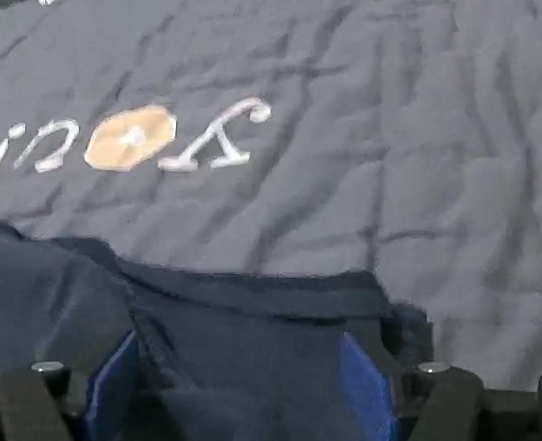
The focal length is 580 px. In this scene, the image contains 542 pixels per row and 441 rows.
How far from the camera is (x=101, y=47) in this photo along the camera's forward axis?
46.2cm

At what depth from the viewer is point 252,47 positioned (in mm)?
409

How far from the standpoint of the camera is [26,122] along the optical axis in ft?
1.270

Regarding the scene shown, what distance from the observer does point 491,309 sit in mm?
208

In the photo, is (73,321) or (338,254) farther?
(338,254)

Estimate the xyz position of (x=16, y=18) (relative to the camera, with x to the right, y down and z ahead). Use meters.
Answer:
(-0.281, -0.223, 0.582)

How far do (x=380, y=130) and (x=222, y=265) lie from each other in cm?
11.6

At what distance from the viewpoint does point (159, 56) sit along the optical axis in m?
0.427

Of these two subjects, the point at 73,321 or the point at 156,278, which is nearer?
the point at 73,321

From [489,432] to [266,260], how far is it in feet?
0.561

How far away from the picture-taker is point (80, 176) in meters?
0.324

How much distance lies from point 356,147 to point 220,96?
107 millimetres

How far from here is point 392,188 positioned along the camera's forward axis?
0.271m

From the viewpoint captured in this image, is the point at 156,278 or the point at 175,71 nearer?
the point at 156,278

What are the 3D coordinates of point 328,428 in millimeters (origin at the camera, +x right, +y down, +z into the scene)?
(16, 59, 158)

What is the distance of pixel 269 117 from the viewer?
337 mm

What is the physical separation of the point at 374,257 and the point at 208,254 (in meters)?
0.074
